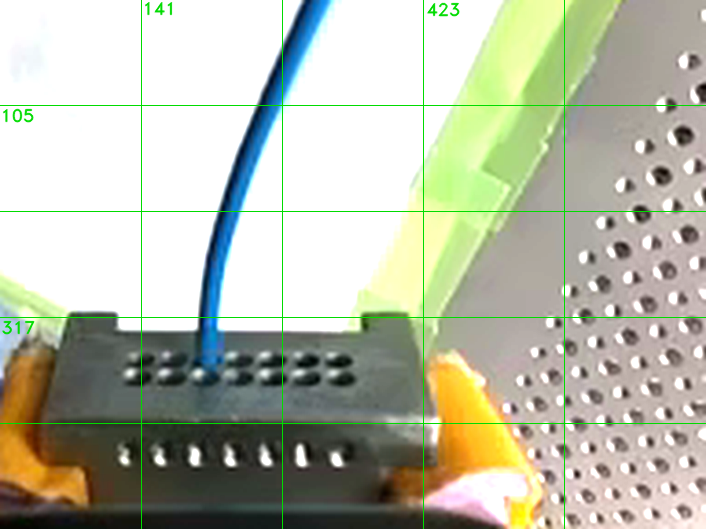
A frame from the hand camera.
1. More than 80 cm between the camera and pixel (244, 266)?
no
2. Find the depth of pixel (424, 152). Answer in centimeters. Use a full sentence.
Pixel (424, 152) has a depth from the camera of 50.7 cm.
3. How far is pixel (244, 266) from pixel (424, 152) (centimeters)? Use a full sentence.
Pixel (424, 152) lies at a distance from pixel (244, 266) of about 13.3 cm.
